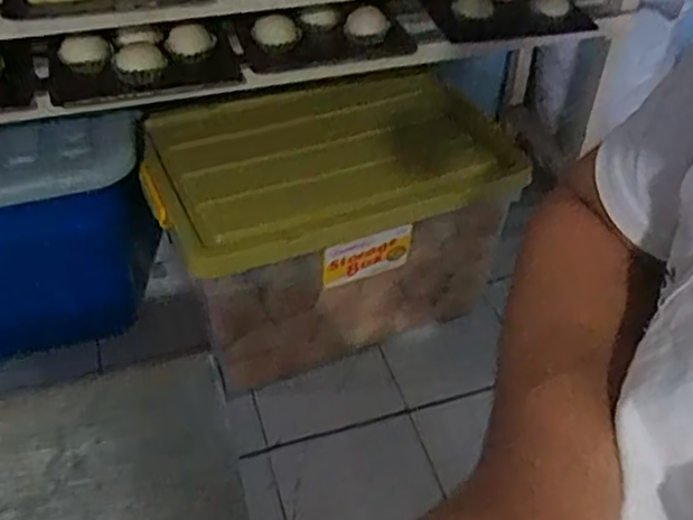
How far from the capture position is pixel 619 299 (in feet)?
1.14

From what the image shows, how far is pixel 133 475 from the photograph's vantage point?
530 mm

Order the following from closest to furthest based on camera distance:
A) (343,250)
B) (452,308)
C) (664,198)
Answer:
(664,198)
(343,250)
(452,308)

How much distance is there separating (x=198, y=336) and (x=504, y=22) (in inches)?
37.31

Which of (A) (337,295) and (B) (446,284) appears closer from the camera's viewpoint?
(A) (337,295)

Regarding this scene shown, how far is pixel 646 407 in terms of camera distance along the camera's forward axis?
0.840ft

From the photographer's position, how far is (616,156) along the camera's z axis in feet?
1.17

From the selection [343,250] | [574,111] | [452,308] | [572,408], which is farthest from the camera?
[574,111]

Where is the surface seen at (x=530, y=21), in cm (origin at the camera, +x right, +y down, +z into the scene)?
(36.8, -47.7, 145.4)

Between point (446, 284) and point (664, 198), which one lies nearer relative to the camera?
point (664, 198)

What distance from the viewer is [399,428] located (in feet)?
4.98

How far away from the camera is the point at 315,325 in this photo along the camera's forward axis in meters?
1.50

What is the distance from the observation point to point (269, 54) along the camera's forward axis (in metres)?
1.34

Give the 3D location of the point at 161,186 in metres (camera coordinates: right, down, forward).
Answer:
(-0.315, -0.125, 1.247)

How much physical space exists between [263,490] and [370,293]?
1.457 ft

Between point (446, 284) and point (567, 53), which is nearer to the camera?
point (446, 284)

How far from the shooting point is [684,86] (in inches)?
12.46

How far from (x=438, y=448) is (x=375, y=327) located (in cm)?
29.0

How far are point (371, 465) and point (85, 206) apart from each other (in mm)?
760

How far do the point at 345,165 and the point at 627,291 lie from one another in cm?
118.1

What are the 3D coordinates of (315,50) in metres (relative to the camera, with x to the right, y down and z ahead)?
(-0.059, -0.392, 1.369)

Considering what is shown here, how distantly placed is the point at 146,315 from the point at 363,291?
1.662 ft

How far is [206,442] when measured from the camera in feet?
1.84
